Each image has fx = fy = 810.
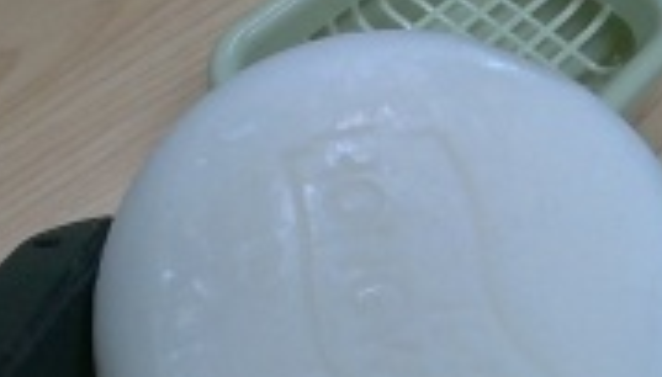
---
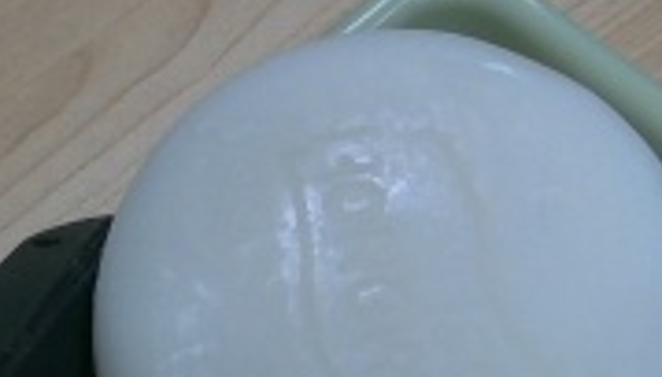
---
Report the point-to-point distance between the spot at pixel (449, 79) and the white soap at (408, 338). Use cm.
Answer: 2.8 cm.
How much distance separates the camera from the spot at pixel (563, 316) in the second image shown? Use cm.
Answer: 7.5 cm.
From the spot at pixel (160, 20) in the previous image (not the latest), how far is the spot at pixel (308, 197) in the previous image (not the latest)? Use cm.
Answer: 18.2 cm.
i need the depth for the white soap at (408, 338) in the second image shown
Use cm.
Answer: 7.3 cm.
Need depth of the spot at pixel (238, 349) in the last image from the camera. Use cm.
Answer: 7.3 cm.
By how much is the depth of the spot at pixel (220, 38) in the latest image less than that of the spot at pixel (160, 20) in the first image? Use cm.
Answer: 7.0 cm.
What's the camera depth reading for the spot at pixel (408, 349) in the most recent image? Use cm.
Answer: 7.3 cm.
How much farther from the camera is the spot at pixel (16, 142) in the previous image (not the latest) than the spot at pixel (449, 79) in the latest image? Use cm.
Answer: 13.5 cm.
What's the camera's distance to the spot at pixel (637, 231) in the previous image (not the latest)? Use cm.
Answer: 7.9 cm.
